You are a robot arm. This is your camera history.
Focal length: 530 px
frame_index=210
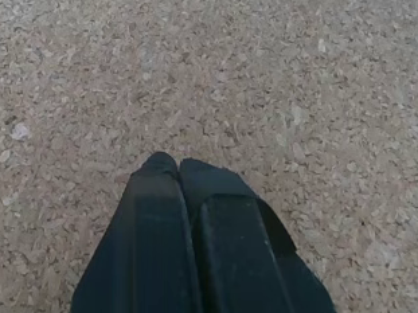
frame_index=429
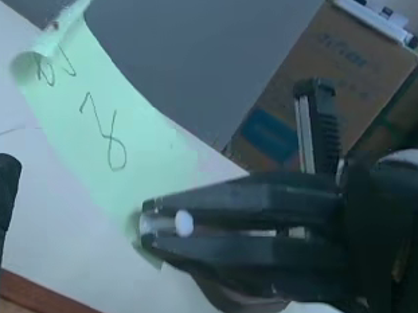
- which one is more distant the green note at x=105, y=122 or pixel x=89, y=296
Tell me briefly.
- The farther one is pixel x=89, y=296.
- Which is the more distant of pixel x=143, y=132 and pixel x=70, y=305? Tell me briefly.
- Pixel x=70, y=305, it's more distant.
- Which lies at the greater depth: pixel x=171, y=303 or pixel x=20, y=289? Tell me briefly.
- Pixel x=171, y=303, it's more distant.
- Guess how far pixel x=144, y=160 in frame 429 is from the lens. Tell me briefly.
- Pixel x=144, y=160 in frame 429 sits about 13.9 centimeters away.
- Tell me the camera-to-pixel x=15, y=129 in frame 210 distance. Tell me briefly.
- 11.0 centimeters or so.
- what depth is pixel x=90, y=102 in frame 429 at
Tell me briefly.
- It's about 13.9 centimeters away.
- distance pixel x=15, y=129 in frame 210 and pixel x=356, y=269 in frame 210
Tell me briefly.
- Just about 7.4 centimeters.
